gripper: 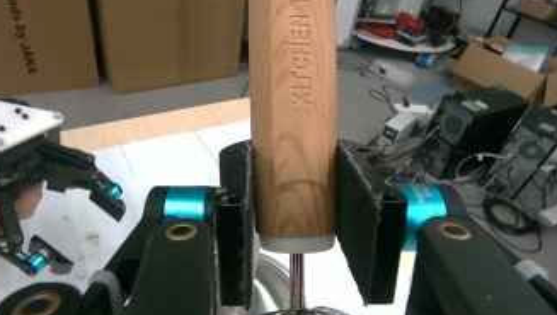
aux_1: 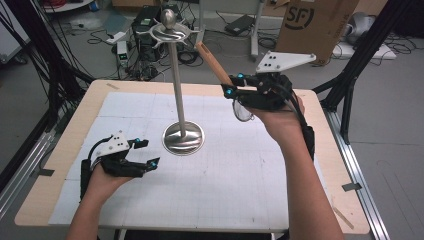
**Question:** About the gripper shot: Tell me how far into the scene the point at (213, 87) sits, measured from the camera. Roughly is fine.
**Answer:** 2.2 m

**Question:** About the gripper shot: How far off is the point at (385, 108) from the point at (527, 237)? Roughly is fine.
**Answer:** 1.0 m

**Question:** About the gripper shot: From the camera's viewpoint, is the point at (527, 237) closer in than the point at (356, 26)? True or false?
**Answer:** true

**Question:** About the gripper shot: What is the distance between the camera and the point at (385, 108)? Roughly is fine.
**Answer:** 2.3 m

